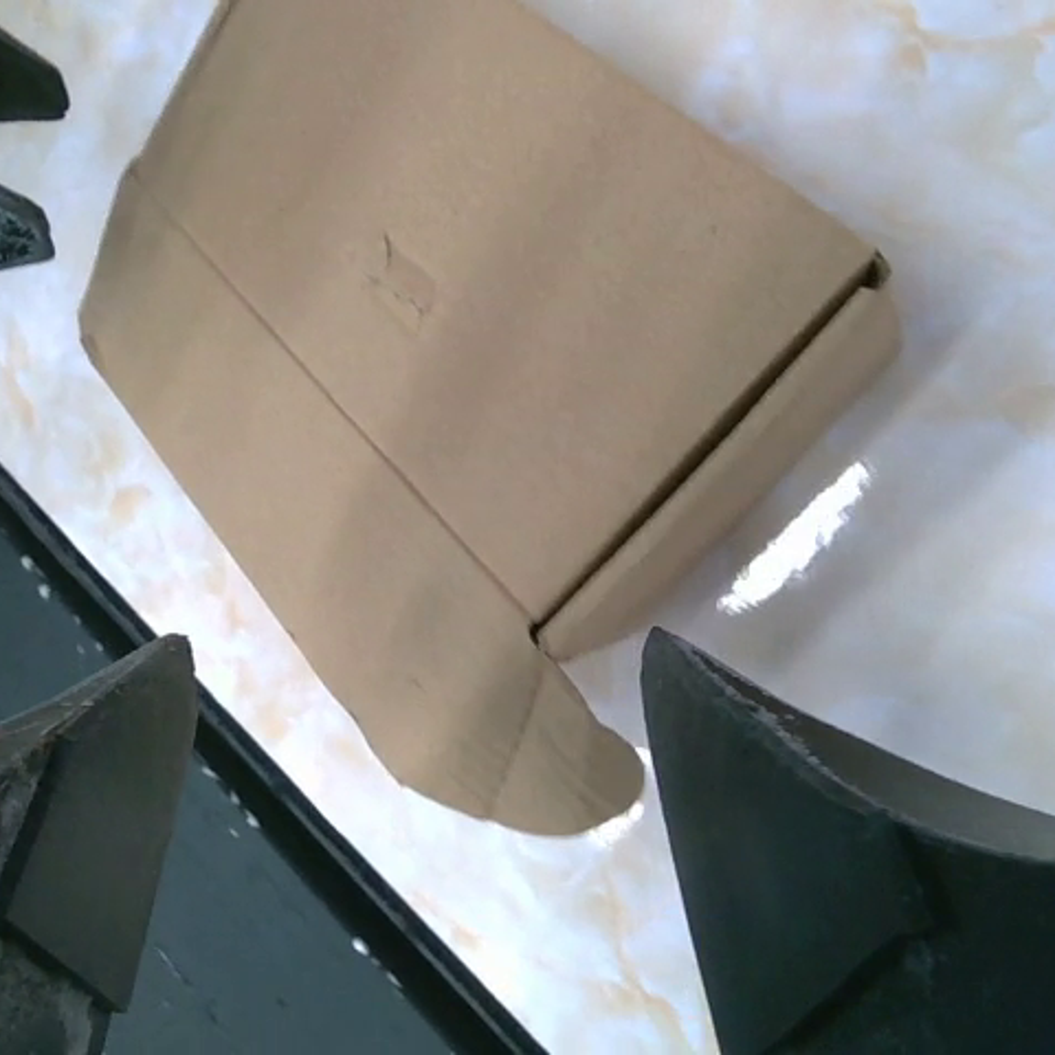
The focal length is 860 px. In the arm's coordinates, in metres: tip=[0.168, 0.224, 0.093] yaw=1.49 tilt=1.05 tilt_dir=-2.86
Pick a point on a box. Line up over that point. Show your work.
Box: pixel (464, 286)
Where the gripper would land: (504, 644)
Offset right in the image ≈ -0.008 m
Offset up in the image ≈ 0.075 m
Image right, in the arm's axes = (cos(yaw), sin(yaw)) = (cos(1.49), sin(1.49)) = (0.081, 0.997)
Image up, in the arm's axes = (-sin(yaw), cos(yaw)) = (-0.997, 0.081)
Move = offset right × image right + offset up × image up = -0.008 × (0.081, 0.997) + 0.075 × (-0.997, 0.081) = (-0.075, -0.002) m
Goal = tip + move = (0.168, 0.224) + (-0.075, -0.002) = (0.093, 0.222) m
Length of the move = √((-0.075)² + (-0.002)²) = 0.075 m
Already lined up (within 0.02 m)? 0.075 ≥ 0.02, so no
